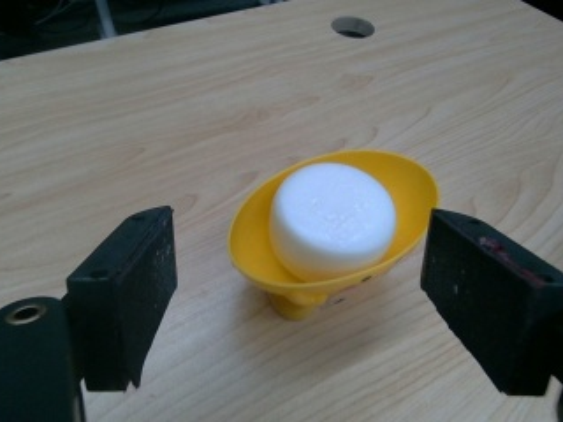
camera to the white puck at x=333, y=218 distance pls
[centimetres] Roughly is fine.
Answer:
19 centimetres
camera to pixel x=25, y=241 distance pls
[centimetres] Roughly is fine.
Answer:
24 centimetres
camera to pixel x=329, y=106 distance pls
[centimetres] Roughly is fine.
Answer:
35 centimetres
camera to pixel x=322, y=76 distance pls
[centimetres] Roughly is fine.
Answer:
38 centimetres
camera to pixel x=509, y=39 distance pls
[centimetres] Roughly is fine.
Answer:
45 centimetres
camera to pixel x=350, y=183 distance pls
[centimetres] Roughly is fine.
Answer:
21 centimetres
Determine whether pixel x=343, y=340 is positioned farther from the camera than pixel x=329, y=127. (yes/no)
Answer:
No
Measure pixel x=322, y=76 to the white puck at x=333, y=218, straight line. [centimetres] Roughly is fine.
Answer:
23 centimetres
